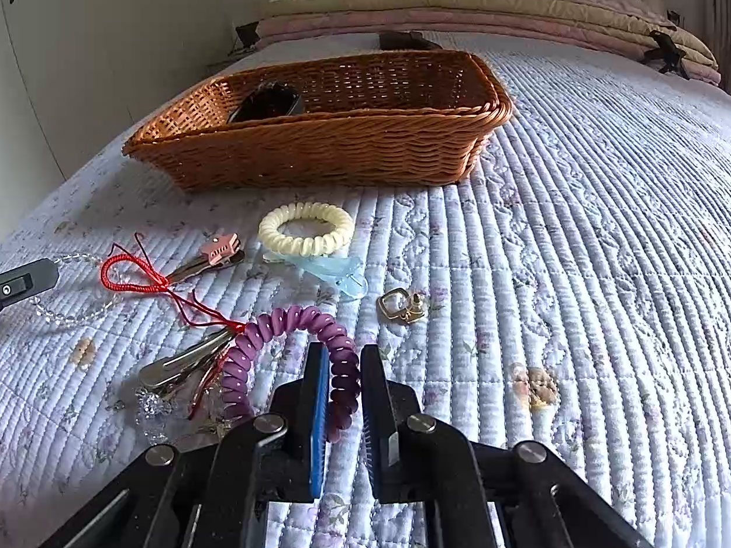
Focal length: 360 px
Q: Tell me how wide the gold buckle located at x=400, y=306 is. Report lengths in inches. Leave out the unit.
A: 0.8
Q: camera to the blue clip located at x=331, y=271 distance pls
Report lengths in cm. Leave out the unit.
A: 18.1
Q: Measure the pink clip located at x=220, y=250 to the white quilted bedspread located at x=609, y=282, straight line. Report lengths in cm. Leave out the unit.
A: 22.2
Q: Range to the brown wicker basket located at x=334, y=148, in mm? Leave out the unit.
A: 216
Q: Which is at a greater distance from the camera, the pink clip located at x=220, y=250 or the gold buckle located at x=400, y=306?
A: pink clip
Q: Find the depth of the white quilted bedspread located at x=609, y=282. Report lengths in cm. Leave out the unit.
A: 15.7
